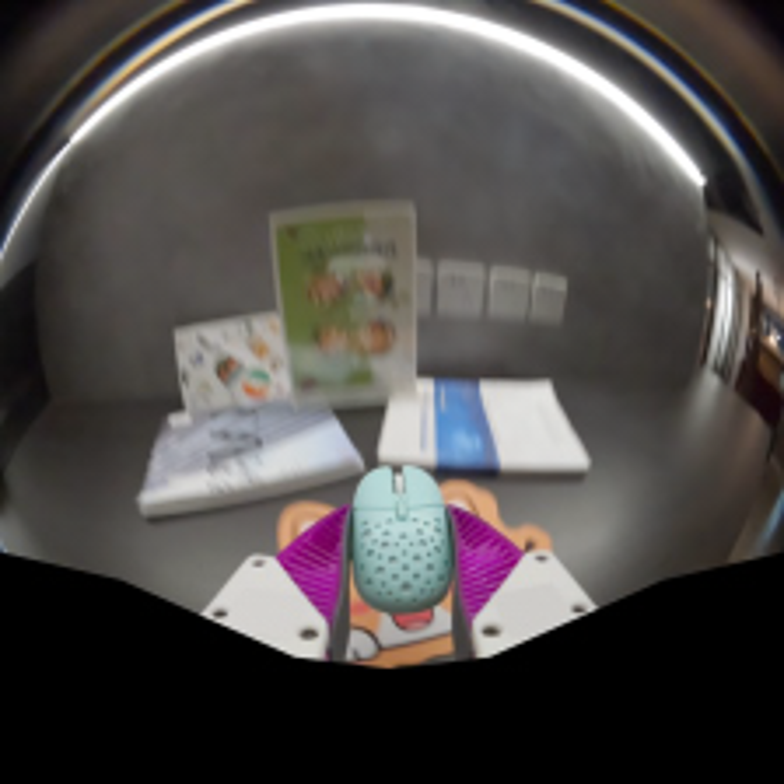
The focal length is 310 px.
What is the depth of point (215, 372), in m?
0.48
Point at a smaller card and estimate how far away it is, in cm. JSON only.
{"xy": [225, 362], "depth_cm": 48.2}
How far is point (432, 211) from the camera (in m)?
0.46
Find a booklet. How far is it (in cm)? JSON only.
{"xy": [344, 274], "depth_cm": 42.5}
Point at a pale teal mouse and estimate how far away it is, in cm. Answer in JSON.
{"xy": [397, 568], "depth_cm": 10.7}
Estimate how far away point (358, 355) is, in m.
0.48
